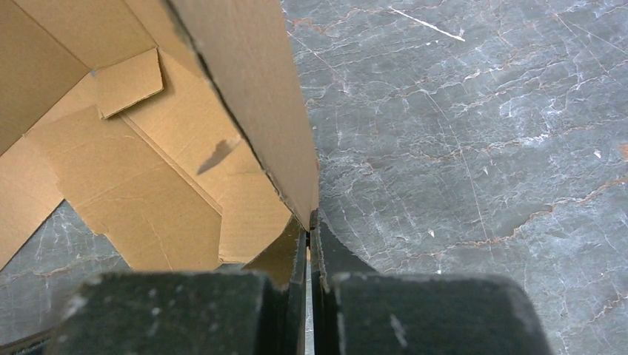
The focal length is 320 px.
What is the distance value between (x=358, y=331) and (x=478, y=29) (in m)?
0.289

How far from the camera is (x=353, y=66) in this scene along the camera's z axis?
0.253 metres

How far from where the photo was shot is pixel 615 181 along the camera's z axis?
0.661ft

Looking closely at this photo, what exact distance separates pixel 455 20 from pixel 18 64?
330 millimetres

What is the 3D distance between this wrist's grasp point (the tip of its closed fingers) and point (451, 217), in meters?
0.106

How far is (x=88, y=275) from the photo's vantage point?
0.217 meters

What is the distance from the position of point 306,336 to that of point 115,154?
0.706 feet

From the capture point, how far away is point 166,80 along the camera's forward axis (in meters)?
0.249

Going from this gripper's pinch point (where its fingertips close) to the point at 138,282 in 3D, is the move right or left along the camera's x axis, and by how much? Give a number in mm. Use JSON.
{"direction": "left", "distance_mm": 17}

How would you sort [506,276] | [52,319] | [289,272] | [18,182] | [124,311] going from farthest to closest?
1. [18,182]
2. [52,319]
3. [506,276]
4. [289,272]
5. [124,311]

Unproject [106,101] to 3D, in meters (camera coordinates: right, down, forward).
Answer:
(-0.157, -0.059, 0.242)

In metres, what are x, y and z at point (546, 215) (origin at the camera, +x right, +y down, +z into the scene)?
(0.147, 0.023, 0.199)

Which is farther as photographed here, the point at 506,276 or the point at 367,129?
the point at 367,129

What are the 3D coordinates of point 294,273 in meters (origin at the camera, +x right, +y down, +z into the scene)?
(-0.004, 0.023, 0.077)

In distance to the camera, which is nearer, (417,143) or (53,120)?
(417,143)

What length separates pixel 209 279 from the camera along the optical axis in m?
0.034

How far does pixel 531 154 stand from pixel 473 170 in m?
0.040

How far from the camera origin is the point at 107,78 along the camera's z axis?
25.3 centimetres

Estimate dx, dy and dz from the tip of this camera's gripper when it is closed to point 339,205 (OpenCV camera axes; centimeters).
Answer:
(2.0, 0.1, 6.6)

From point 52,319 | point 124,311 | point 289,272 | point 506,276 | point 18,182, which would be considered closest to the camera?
point 124,311

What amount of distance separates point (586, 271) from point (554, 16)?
19.5 centimetres

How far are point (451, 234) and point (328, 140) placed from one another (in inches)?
4.08

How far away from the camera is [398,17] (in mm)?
265

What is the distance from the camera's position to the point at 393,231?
0.675ft

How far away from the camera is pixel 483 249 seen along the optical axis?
19.6 cm

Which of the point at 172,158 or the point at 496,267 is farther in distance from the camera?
the point at 172,158

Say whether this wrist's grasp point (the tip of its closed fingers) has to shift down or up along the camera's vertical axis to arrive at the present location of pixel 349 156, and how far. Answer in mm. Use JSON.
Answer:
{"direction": "up", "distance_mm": 32}
